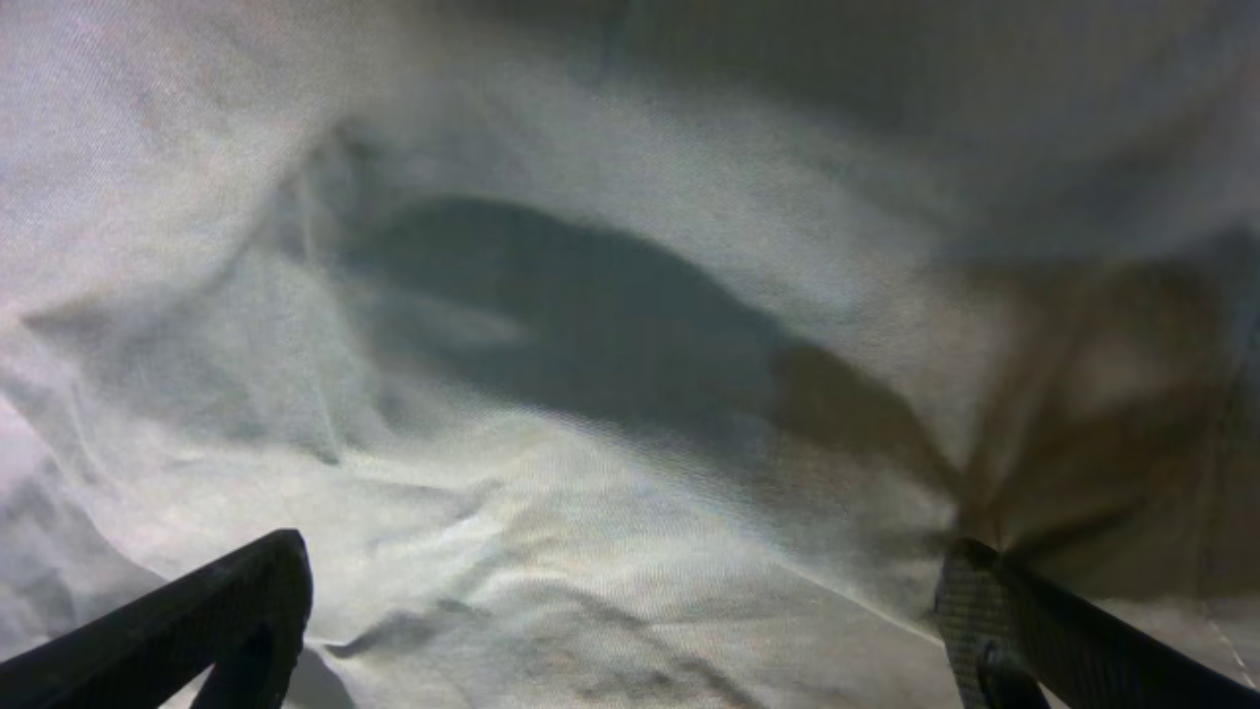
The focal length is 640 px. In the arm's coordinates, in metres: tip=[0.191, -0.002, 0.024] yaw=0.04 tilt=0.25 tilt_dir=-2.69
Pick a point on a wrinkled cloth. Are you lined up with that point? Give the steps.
Wrinkled cloth: at (640, 306)
Where the gripper would land: (663, 452)
Offset right in the picture ≈ -0.007 m
Offset up in the picture ≈ 0.026 m
Picture right, in the arm's axes = (cos(yaw), sin(yaw)) = (cos(0.04), sin(0.04)) = (0.999, 0.040)
Picture up, in the arm's axes = (-sin(yaw), cos(yaw)) = (-0.040, 0.999)
Move = offset right · picture right + offset up · picture up = -0.007 · (0.999, 0.040) + 0.026 · (-0.040, 0.999) = (-0.008, 0.026) m
Goal = tip + move = (0.191, -0.002) + (-0.008, 0.026) = (0.183, 0.024) m
Distance to move = √((-0.008)² + 0.026²) = 0.027 m
Lined up (within 0.02 m)? 0.027 ≥ 0.02, so no
